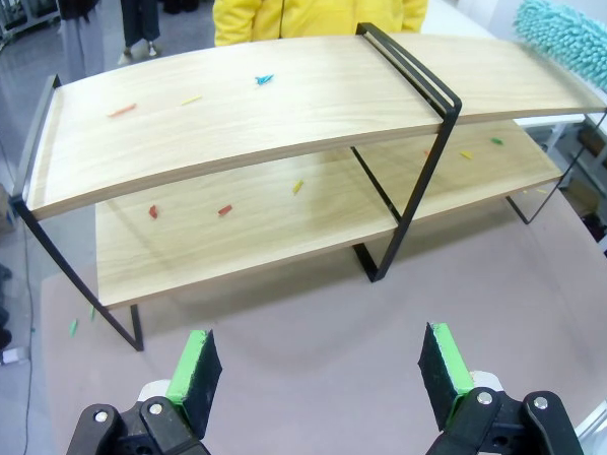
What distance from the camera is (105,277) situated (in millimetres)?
385

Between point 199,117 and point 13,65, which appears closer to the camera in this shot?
point 199,117

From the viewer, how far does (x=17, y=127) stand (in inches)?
69.64

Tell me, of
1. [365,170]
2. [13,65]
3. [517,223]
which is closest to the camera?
[365,170]

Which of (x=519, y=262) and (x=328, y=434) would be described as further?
(x=519, y=262)

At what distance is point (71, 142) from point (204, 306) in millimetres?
330

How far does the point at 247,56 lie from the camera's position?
1.325 feet

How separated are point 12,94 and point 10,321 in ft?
6.11

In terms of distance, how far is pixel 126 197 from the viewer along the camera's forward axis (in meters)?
0.46

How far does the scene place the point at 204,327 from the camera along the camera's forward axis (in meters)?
0.52

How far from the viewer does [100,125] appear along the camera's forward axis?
1.002ft

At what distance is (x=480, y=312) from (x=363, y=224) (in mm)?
289

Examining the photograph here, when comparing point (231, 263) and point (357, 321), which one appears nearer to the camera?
point (231, 263)

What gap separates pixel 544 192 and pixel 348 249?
0.55m

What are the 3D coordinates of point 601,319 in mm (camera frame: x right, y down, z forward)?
(633, 188, 581)

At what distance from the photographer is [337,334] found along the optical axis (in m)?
0.55

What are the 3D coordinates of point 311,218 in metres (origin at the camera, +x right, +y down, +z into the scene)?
(0.010, -0.011, 0.479)

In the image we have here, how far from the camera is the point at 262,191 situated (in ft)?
1.63

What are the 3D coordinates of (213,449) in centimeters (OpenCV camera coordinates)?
(-12.2, 29.9, 42.6)

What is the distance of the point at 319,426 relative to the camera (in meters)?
0.47

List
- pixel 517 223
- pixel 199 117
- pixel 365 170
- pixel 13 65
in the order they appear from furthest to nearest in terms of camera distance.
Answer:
pixel 13 65 → pixel 517 223 → pixel 365 170 → pixel 199 117

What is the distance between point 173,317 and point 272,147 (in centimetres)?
34.0

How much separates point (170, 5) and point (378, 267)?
3.02 m
